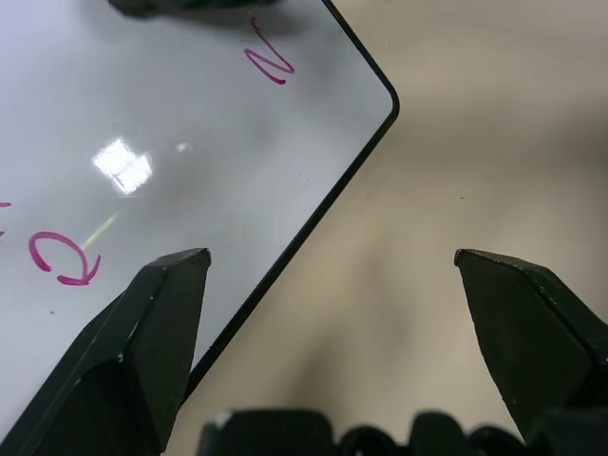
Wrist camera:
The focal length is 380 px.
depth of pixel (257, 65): 158 mm.
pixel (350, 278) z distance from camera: 168 mm.
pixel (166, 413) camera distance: 71 mm.
